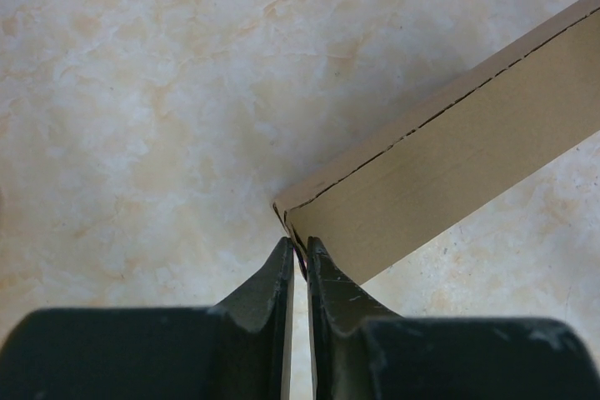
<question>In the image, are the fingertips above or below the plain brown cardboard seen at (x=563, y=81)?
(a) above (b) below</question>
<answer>b</answer>
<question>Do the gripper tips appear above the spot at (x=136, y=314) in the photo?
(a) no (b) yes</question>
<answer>b</answer>
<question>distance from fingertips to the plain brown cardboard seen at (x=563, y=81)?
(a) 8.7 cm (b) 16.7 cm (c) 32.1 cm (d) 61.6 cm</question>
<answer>b</answer>
